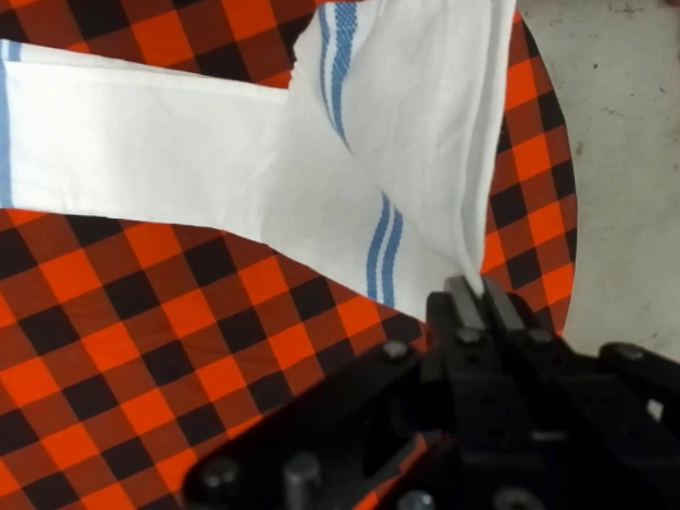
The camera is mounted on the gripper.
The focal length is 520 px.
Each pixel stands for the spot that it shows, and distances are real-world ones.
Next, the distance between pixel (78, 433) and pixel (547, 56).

50.0 inches

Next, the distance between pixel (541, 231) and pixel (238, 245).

13.4 inches

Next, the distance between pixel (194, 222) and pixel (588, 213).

48.0 inches

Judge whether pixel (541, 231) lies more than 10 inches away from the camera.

yes

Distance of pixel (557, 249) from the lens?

23.6 inches

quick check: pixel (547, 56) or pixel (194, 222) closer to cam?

pixel (194, 222)

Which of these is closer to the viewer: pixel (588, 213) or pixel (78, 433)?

pixel (78, 433)

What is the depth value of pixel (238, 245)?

20.8 inches

